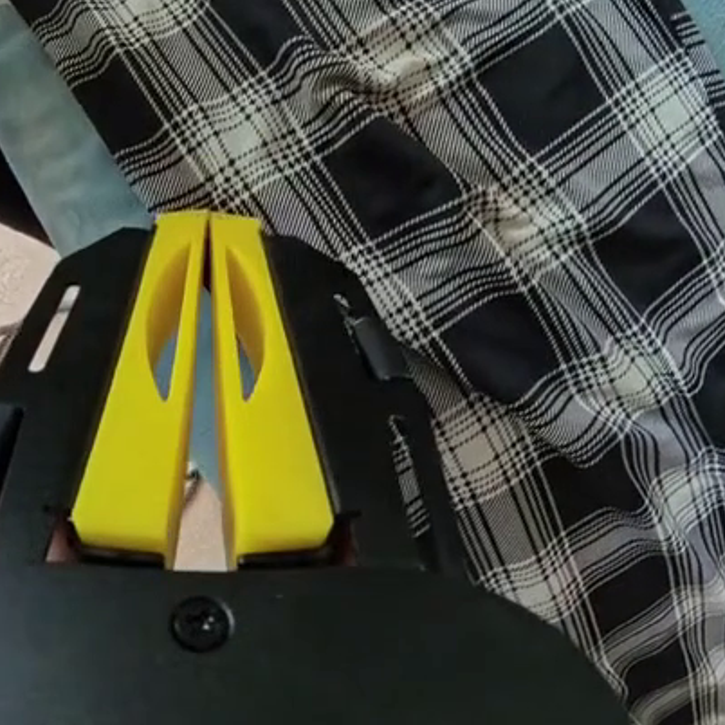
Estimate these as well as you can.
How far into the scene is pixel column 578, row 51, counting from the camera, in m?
0.178m
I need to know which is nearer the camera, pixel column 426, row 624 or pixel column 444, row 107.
Pixel column 426, row 624
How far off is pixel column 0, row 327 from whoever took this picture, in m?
0.836m
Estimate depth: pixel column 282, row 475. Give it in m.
0.072m
